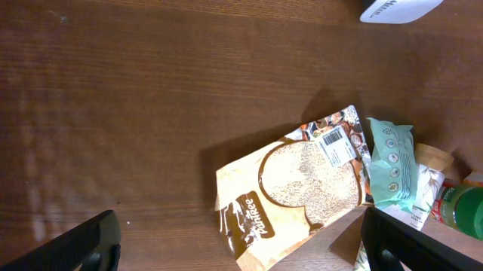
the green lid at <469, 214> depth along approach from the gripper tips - 15.7 centimeters
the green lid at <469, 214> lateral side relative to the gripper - Right
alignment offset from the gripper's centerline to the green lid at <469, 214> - Right by 28.1 centimeters and down by 14.7 centimeters
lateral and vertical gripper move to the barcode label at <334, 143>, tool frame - Right by 12.6 centimeters and down by 8.3 centimeters
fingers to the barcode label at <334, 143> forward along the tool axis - 22.4 centimeters
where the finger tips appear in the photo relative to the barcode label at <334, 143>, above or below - Below
